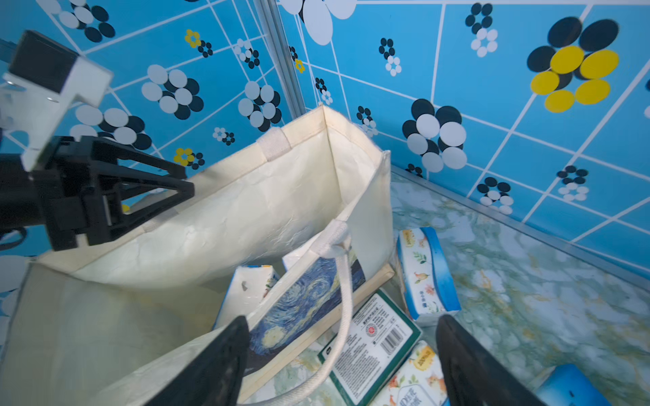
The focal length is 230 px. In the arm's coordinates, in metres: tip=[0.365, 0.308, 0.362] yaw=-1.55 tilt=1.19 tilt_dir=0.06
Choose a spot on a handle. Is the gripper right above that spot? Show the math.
Handle: at (346, 292)
Where the gripper would land: (362, 387)
Gap right in the image ~ -0.007 m
Gap up in the image ~ 0.064 m
Image right, in the arm's axes = (cos(yaw), sin(yaw)) = (cos(-1.55), sin(-1.55)) = (0.021, -1.000)
Image up, in the arm's axes = (-sin(yaw), cos(yaw)) = (1.000, 0.021)
Move = gap right * image right + gap up * image up = -0.007 * (0.021, -1.000) + 0.064 * (1.000, 0.021) = (0.064, 0.008) m
New position = tip + move = (0.365, 0.308) + (0.064, 0.008) = (0.429, 0.316) m
Distance to move = sqrt(0.064**2 + 0.008**2) = 0.064 m
Lined up (within 0.02 m)? 0.064 >= 0.02, so no
